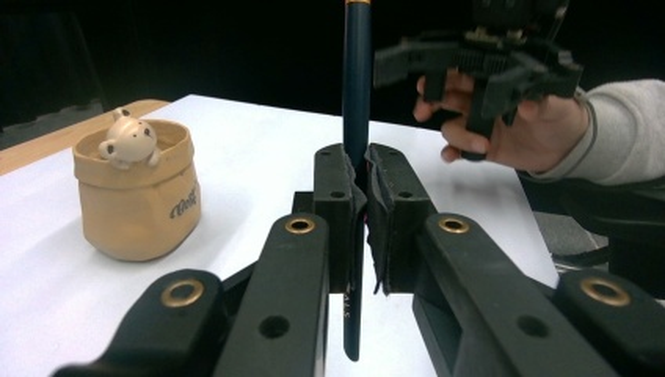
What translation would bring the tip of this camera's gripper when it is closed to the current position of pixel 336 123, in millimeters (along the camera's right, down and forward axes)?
(-3, -103, 396)

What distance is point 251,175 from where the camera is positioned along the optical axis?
361 mm

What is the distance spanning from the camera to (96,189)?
0.705 feet

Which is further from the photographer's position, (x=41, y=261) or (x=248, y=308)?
(x=41, y=261)

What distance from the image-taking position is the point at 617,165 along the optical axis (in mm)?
303

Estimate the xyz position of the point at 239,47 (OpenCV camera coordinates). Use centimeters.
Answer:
(-24.4, -37.2, 90.1)

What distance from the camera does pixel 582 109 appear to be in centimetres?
27.8

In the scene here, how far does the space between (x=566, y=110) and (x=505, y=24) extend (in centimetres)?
8.3

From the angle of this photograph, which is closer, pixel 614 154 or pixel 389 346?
pixel 389 346

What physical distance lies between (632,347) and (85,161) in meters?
0.254

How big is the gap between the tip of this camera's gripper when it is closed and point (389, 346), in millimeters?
124

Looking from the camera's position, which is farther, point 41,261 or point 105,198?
point 41,261

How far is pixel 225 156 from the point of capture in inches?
15.57

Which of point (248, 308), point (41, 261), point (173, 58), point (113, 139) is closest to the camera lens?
point (248, 308)

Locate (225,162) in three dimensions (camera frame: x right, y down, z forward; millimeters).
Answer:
(-119, -28, 383)

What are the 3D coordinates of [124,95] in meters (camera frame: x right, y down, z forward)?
(-0.747, -0.336, 1.222)

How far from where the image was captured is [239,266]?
0.247m

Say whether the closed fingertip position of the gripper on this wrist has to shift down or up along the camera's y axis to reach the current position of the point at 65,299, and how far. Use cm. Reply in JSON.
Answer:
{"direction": "down", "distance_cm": 6.4}

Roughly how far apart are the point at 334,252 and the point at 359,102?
4.2 cm

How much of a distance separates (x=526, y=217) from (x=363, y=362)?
0.227 metres

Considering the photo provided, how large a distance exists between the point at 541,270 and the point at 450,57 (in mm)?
184

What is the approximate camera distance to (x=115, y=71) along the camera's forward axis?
1.189m

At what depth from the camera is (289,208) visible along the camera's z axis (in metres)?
0.314

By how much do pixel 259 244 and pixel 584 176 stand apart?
0.312 m

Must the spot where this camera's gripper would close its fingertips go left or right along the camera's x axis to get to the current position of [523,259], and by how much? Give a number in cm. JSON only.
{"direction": "right", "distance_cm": 14.3}

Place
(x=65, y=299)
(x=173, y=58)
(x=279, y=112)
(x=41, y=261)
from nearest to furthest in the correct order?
1. (x=65, y=299)
2. (x=41, y=261)
3. (x=279, y=112)
4. (x=173, y=58)

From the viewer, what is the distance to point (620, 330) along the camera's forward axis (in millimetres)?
48
